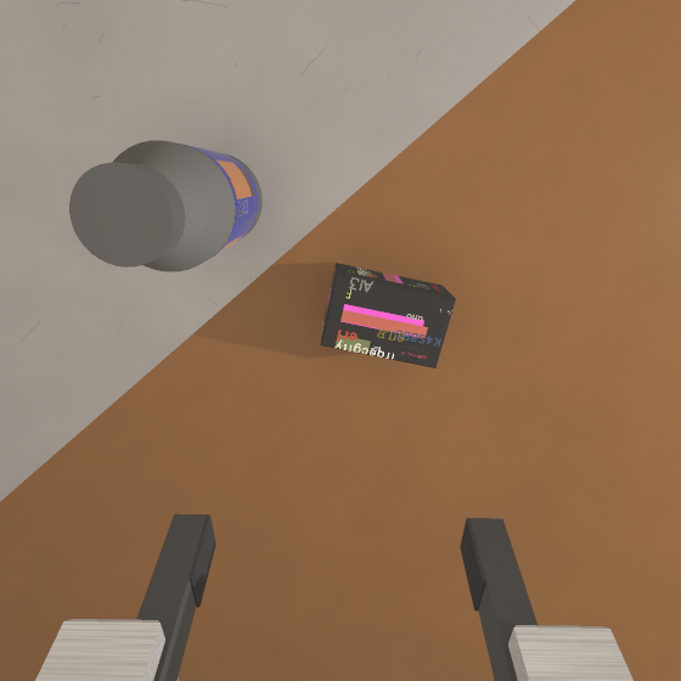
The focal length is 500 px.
The 3D distance between the box seen at (386, 315) and the bottle seen at (165, 208) comes to 133 millimeters.
The box seen at (386, 315) lies at roughly 252 millimeters from the camera.
The z-distance from the camera to the surface at (213, 411) is 308 millimeters.
The bottle seen at (165, 208) sits 145 millimeters from the camera.
The depth of the surface at (671, 164) is 265 millimeters.
